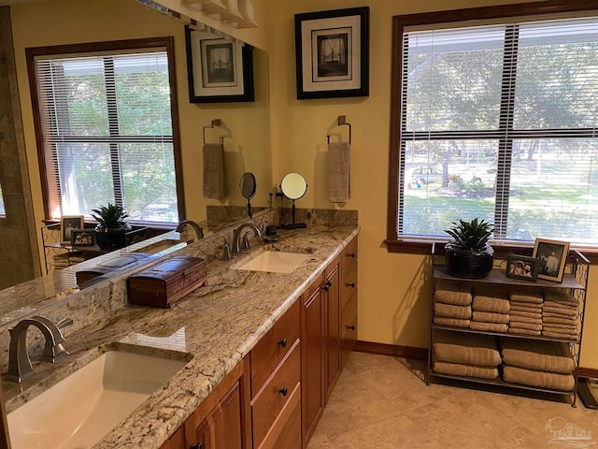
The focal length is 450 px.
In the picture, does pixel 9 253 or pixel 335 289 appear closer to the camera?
pixel 9 253

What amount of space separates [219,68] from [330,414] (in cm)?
203

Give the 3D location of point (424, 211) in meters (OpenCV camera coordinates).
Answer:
(0.85, -0.09, 3.07)

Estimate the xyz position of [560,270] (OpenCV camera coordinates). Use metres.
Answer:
(1.49, 0.26, 2.60)

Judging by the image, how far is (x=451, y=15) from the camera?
9.05 ft

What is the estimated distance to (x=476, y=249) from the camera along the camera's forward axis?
2.69 meters

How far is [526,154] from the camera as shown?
282cm

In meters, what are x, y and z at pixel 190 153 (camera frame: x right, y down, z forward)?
(-0.50, -0.33, 2.09)

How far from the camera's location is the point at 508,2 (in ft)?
8.73

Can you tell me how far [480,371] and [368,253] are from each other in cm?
102

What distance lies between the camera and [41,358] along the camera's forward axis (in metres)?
1.26

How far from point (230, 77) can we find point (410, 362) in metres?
2.23

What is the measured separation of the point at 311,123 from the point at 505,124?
1243mm

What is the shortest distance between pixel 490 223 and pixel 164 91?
2.15 m

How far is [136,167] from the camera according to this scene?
1777 mm

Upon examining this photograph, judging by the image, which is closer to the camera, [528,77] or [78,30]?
[78,30]

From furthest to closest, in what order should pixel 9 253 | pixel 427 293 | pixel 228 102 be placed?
1. pixel 427 293
2. pixel 228 102
3. pixel 9 253

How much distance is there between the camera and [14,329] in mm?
1179

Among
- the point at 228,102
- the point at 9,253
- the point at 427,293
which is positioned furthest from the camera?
the point at 427,293

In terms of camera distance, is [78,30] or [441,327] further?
[441,327]

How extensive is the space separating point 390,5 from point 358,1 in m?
0.21

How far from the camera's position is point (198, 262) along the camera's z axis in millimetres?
1916

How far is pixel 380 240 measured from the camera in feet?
10.4
